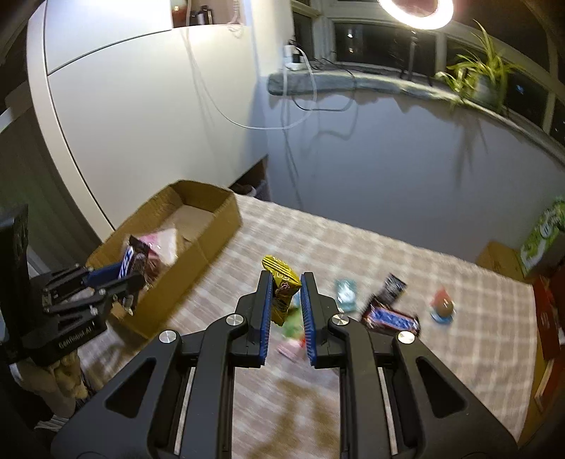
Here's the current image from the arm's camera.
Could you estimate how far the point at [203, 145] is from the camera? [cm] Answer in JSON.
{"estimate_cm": 55.3}
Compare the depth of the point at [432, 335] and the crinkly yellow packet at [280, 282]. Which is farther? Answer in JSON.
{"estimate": "point at [432, 335]"}
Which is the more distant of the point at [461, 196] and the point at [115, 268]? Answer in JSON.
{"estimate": "point at [461, 196]"}
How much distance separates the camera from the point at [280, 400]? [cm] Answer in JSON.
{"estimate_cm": 17.3}
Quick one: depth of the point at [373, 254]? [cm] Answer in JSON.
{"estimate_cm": 30.2}
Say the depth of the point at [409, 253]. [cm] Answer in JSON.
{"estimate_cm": 29.3}
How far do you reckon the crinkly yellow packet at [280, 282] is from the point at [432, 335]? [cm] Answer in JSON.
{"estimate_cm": 23.2}
